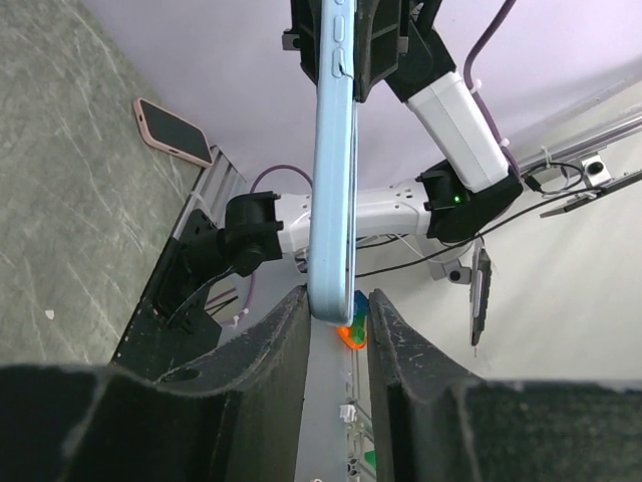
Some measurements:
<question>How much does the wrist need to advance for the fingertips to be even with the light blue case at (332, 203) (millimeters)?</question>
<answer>15</answer>
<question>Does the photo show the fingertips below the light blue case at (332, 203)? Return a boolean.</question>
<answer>True</answer>
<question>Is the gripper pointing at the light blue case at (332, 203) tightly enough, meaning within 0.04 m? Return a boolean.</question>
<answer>True</answer>
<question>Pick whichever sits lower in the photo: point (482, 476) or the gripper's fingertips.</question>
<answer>Point (482, 476)</answer>
